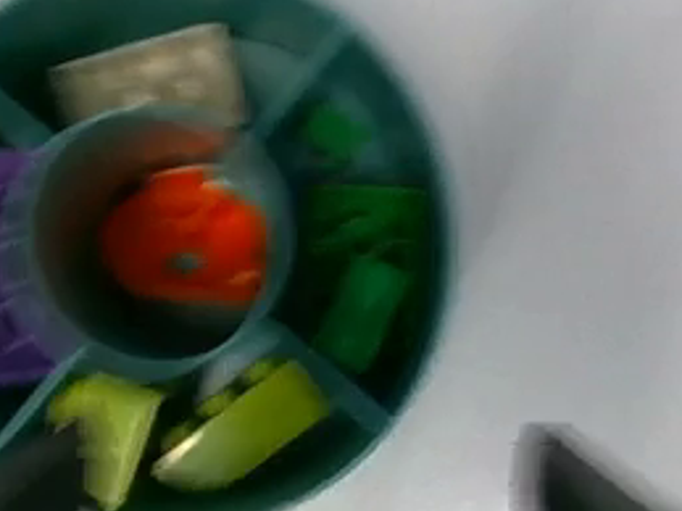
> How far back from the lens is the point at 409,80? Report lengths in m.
0.361 m, roughly.
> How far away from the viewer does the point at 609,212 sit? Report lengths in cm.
Close to 36.0 cm.
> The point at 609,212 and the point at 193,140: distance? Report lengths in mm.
I get 155 mm.
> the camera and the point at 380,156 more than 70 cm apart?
nope
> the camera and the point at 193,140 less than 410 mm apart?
yep
